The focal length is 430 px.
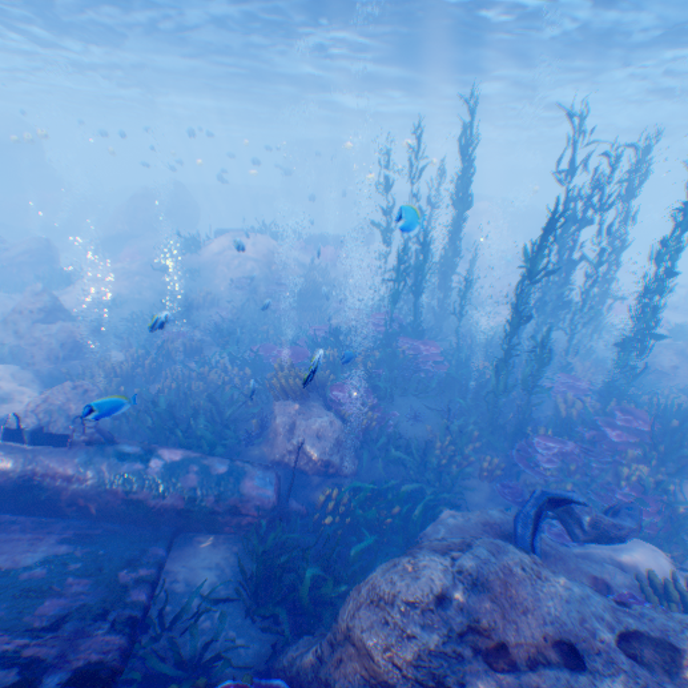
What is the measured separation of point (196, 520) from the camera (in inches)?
288

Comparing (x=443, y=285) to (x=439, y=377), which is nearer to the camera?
(x=439, y=377)

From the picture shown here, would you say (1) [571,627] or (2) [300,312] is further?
(2) [300,312]

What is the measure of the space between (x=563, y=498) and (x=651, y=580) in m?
2.11

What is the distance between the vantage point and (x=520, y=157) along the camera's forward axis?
231 feet

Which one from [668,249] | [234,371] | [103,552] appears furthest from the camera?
[234,371]

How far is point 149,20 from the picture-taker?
20.5m

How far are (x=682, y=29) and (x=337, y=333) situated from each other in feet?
61.3

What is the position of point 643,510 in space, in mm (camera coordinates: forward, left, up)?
(8988, -6220, -3509)

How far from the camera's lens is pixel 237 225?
4687cm

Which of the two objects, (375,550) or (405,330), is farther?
(405,330)

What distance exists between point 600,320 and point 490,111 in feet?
76.6

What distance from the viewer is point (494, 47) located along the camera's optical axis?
2182 cm

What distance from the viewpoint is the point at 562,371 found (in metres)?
14.1

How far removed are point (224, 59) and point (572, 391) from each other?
86.1 feet

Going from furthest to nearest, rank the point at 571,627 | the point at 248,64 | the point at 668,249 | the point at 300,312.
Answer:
the point at 248,64 > the point at 300,312 > the point at 668,249 > the point at 571,627

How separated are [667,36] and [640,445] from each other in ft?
62.4

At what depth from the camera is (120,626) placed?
4.42 metres

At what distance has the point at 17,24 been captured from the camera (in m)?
21.9

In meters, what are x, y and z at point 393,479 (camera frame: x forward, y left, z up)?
(10.11, -1.16, -3.30)

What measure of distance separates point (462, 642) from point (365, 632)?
1059mm

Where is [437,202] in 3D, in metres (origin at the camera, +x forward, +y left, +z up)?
(18.29, -3.78, 5.72)

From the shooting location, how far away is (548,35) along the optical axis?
20022mm
